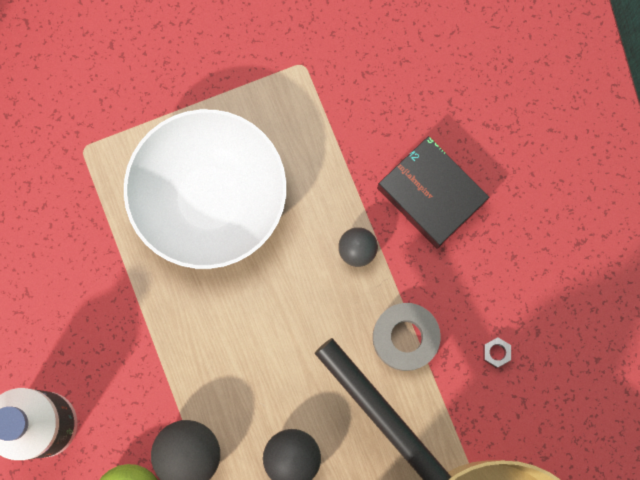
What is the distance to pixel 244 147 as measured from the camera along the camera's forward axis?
119.1cm

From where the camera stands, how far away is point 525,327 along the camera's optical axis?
3.885 ft

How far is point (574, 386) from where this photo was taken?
3.854 ft

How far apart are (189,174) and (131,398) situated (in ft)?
0.769

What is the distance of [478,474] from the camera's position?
115.7cm

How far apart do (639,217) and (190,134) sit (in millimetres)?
467

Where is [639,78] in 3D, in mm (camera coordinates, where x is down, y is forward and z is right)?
(-193, 1400, 381)

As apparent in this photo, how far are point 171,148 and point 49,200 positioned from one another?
0.452ft

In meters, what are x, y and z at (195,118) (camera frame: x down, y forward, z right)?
(-0.121, 1.173, -0.124)

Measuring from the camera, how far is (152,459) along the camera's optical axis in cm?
111.6

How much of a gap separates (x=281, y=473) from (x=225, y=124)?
34.9 cm

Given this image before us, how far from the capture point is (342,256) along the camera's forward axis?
1168 mm

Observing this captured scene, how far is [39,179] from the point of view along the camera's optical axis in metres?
1.207

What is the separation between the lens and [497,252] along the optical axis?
1196 mm
